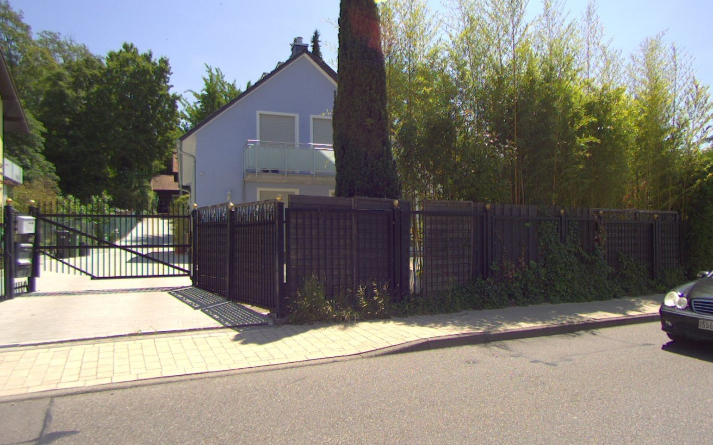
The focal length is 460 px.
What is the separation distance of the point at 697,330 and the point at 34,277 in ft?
42.2

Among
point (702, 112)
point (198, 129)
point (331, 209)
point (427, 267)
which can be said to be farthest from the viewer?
point (198, 129)

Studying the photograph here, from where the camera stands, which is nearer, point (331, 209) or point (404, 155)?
point (331, 209)

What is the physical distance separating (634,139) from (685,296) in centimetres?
736

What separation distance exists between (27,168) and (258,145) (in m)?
27.8

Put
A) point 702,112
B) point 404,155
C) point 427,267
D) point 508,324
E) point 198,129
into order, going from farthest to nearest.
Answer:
point 198,129 > point 702,112 > point 404,155 > point 427,267 > point 508,324

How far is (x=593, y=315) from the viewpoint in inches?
311

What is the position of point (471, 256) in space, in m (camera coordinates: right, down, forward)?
(2.29, 0.66, 9.19)

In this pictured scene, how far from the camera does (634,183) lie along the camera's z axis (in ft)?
38.3

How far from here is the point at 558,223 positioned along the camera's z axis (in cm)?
1021

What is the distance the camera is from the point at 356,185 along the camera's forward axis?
864 centimetres

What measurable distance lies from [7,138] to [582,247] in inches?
1542

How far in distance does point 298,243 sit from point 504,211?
183 inches

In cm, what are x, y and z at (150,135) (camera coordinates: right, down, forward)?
(-2317, -937, 5045)

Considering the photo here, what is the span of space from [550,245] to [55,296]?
32.8 feet

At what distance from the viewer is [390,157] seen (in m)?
9.24

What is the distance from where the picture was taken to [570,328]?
7.34 meters

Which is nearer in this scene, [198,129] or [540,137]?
[540,137]

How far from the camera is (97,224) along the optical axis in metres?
25.4

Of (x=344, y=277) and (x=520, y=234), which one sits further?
(x=520, y=234)

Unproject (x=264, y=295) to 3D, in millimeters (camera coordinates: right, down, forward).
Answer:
(-1534, 1165, 7463)

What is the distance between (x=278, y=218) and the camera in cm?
702

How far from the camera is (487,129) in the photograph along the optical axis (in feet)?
28.1
